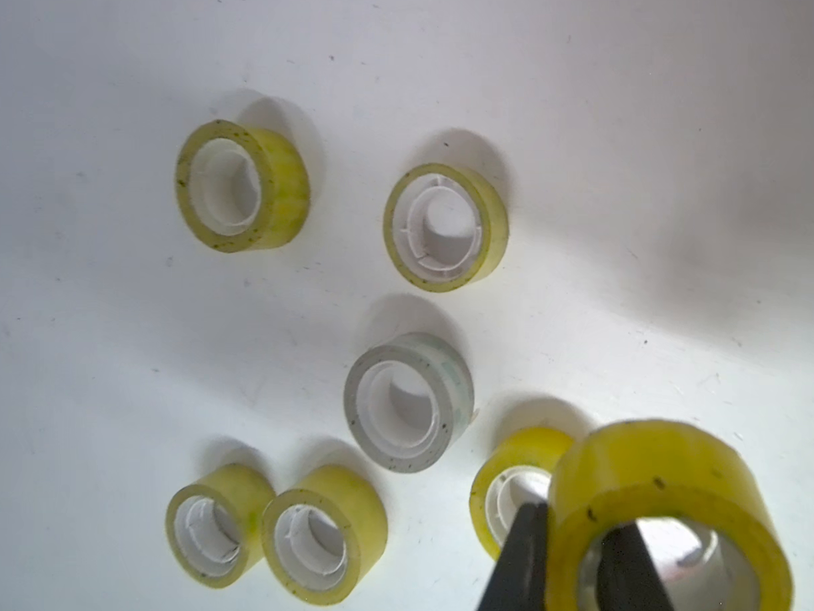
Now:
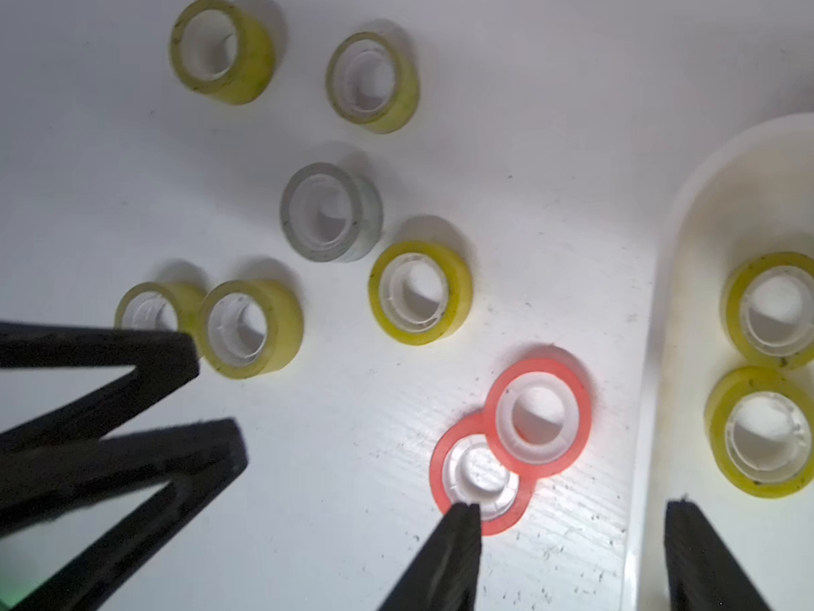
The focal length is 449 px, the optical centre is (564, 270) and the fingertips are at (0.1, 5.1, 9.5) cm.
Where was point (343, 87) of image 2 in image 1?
[406, 236]
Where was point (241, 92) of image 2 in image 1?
[273, 240]
